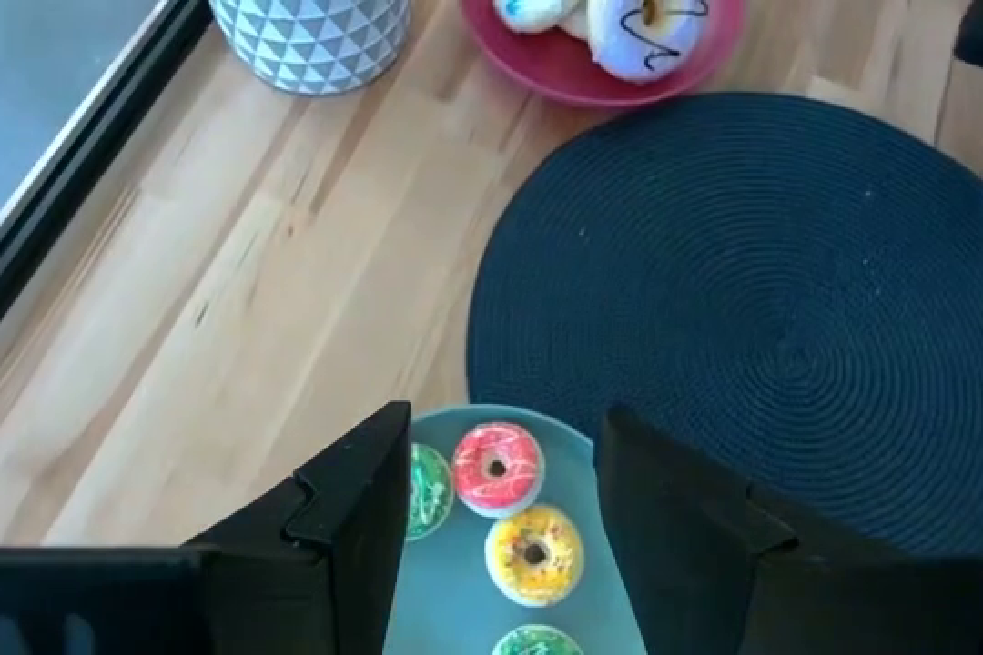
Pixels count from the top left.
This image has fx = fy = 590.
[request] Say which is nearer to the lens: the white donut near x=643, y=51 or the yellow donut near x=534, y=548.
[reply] The yellow donut
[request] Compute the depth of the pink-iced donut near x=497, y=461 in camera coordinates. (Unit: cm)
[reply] About 31.3 cm
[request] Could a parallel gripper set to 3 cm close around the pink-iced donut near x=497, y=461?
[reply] No
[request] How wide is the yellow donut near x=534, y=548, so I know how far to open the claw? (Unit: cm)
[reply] About 5.0 cm
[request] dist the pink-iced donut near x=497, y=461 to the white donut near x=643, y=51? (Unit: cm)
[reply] About 29.0 cm
